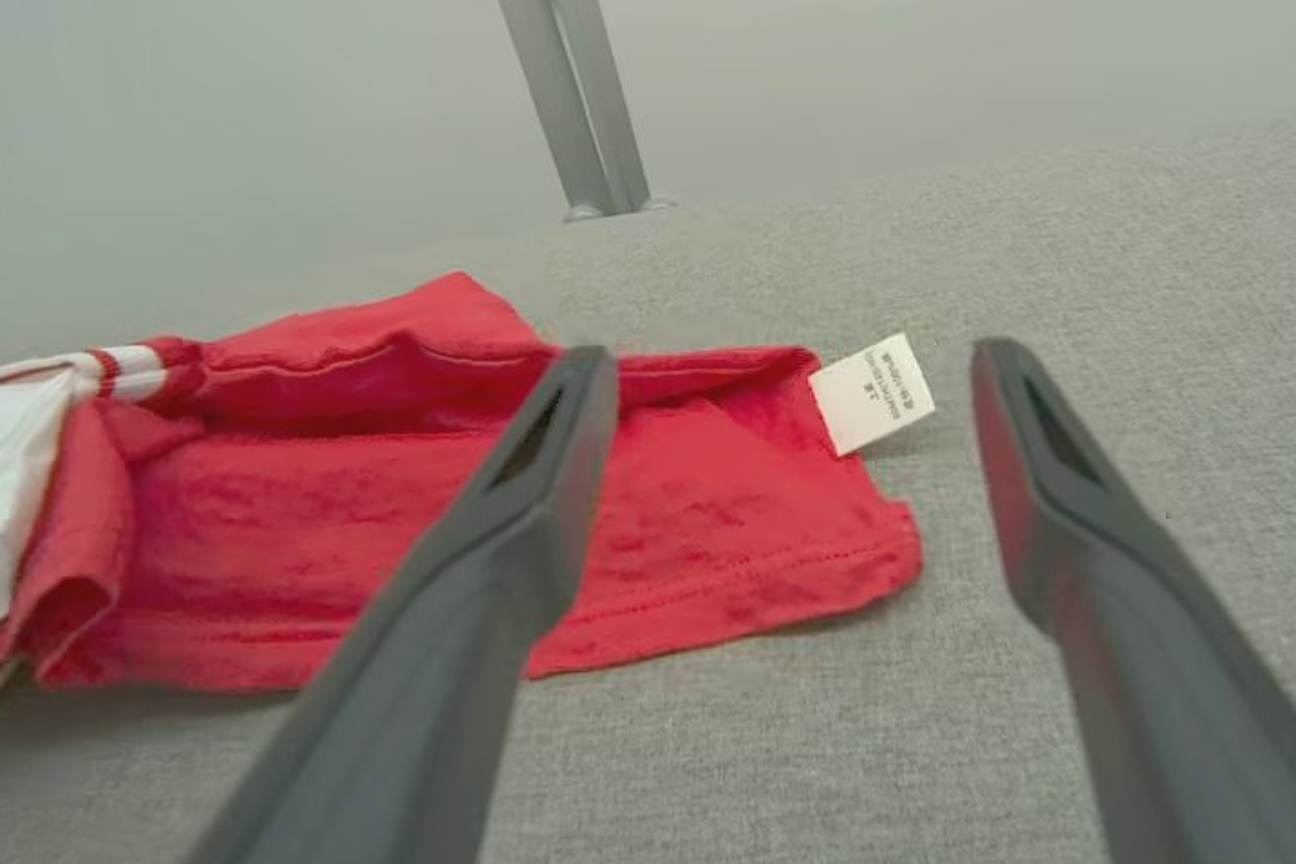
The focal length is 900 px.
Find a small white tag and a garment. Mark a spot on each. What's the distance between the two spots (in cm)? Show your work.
Small white tag: at (870, 389), depth ≈ 26.0 cm
Garment: at (250, 485), depth ≈ 23.7 cm
Offset across the image ≈ 16.9 cm
Depth offset = 26.0 - 23.7 = 2.3 cm
Total distance = √(offset across the image² + depth offset²) = √(16.9² + 2.3²) = 17.1 cm
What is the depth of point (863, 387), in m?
0.261
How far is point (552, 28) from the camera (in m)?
0.700
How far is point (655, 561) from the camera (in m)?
0.228
